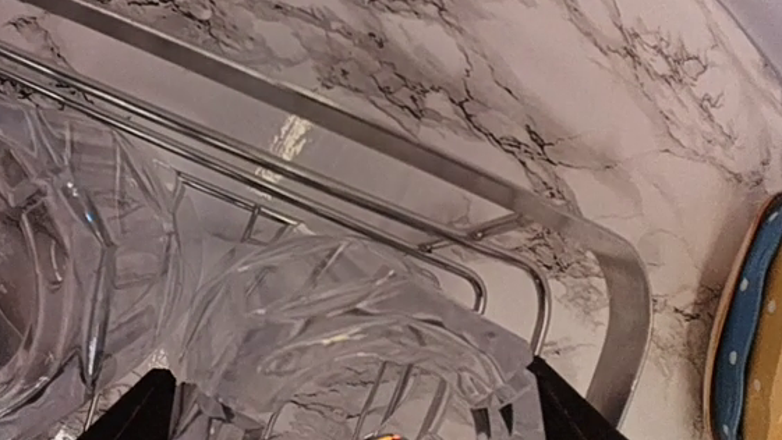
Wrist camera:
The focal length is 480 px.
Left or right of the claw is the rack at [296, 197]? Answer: Measured against the claw, the rack at [296, 197] lies left.
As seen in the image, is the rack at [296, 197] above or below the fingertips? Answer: In the image, the rack at [296, 197] is above the fingertips.
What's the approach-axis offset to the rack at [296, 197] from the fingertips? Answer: Counting only the direction the gripper points, the rack at [296, 197] is ahead of the jaw tips by 98 mm.
